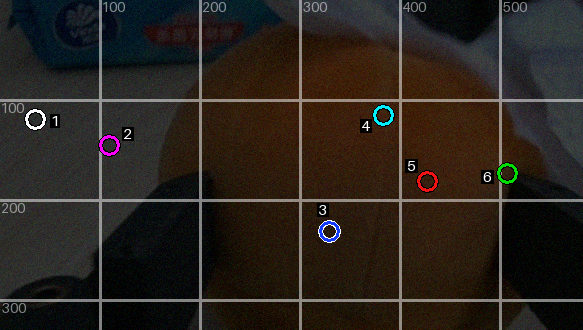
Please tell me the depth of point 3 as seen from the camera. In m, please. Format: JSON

{"result_m": 0.082}

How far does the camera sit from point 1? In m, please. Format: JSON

{"result_m": 0.247}

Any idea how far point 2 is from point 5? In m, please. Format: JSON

{"result_m": 0.198}

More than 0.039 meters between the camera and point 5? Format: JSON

{"result": true}

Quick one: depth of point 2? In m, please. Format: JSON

{"result_m": 0.236}

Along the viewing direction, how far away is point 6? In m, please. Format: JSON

{"result_m": 0.086}

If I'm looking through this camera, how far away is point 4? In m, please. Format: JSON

{"result_m": 0.082}

